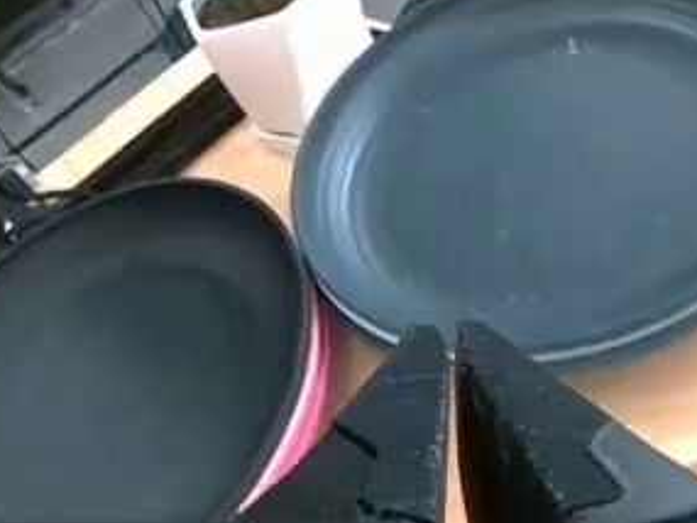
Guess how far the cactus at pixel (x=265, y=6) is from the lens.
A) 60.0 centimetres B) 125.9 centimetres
A

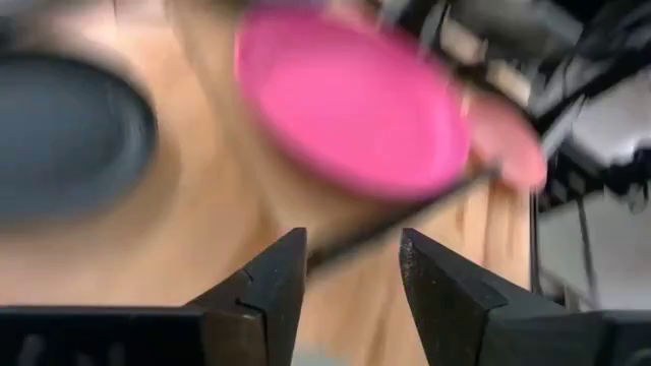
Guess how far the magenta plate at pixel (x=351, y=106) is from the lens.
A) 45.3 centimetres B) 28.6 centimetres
B

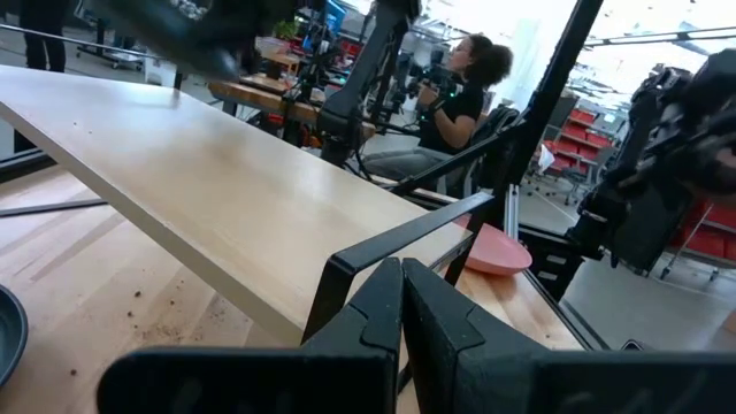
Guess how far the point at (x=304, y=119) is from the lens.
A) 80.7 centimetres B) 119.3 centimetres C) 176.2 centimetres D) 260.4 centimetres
C

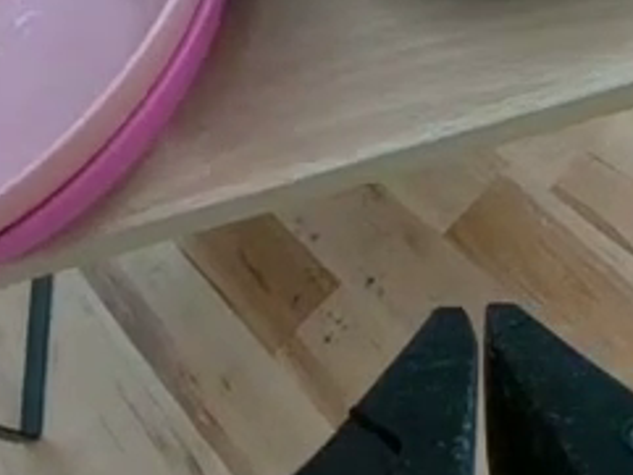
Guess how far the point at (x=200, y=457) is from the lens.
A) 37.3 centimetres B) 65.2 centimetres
A

